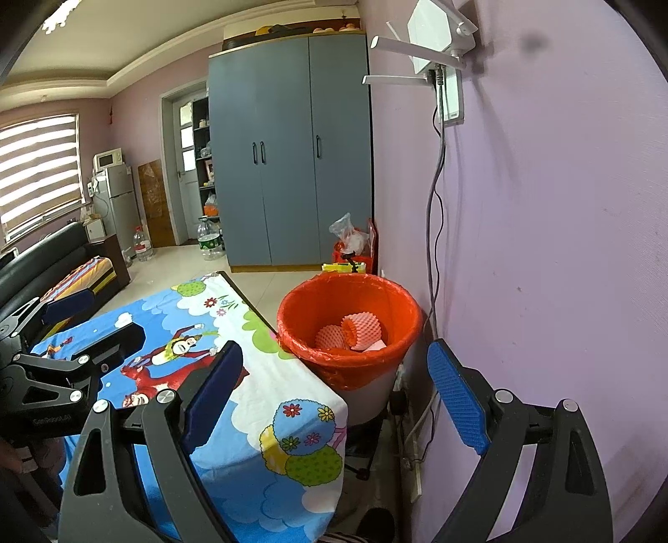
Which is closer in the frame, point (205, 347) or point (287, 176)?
point (205, 347)

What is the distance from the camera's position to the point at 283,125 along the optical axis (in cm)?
156.0

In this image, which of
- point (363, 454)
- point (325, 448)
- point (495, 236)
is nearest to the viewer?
point (495, 236)

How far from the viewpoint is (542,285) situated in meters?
0.15

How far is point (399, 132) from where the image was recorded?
0.69m

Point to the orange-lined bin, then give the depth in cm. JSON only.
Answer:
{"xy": [350, 356], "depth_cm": 36.5}

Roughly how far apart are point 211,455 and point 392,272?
0.88 meters

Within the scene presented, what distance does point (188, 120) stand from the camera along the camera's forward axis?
2474mm

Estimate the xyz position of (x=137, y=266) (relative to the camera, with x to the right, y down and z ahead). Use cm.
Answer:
(-243.4, -11.1, 245.6)

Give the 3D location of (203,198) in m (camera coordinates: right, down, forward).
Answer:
(-1.439, -0.827, 2.423)

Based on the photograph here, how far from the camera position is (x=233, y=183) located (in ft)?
5.76

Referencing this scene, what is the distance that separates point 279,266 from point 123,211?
8.304ft

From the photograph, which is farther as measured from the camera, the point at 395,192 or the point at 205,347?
the point at 395,192

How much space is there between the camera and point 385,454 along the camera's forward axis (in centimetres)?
72.8

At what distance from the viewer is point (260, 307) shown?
1650 mm

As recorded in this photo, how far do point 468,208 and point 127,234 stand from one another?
12.471 feet

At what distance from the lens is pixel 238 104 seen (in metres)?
1.48

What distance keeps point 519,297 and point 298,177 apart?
1.76m
